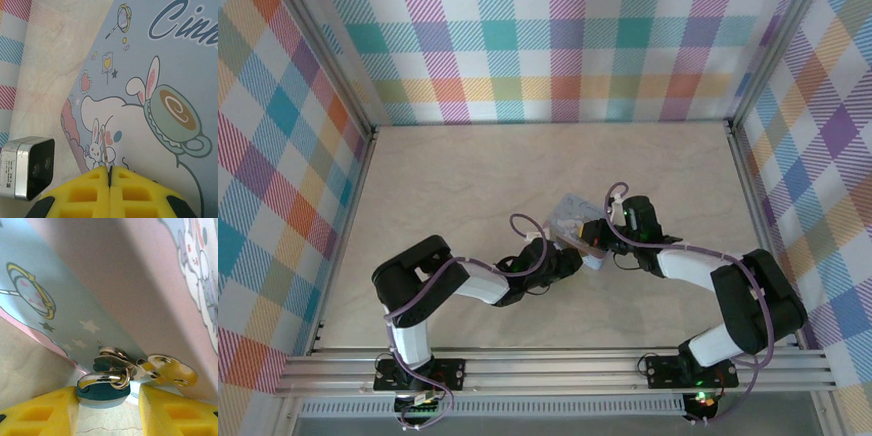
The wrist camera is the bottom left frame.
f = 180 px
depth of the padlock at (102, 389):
8.1 cm.
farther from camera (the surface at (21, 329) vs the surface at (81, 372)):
The surface at (81, 372).
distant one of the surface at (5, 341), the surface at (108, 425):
The surface at (108, 425).
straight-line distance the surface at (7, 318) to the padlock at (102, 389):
5.4 cm.
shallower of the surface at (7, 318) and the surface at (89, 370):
The surface at (7, 318).
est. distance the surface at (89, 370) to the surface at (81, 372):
0.8 cm.
